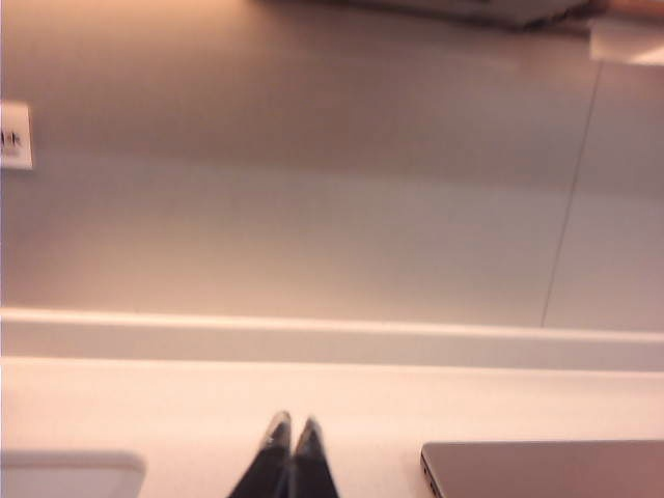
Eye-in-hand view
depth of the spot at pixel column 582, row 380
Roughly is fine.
60 cm

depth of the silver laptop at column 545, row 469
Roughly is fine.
39 cm

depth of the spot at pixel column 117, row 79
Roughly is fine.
46 cm

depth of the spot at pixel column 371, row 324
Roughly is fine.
57 cm

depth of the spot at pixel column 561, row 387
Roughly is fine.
57 cm

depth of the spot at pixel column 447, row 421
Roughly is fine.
48 cm

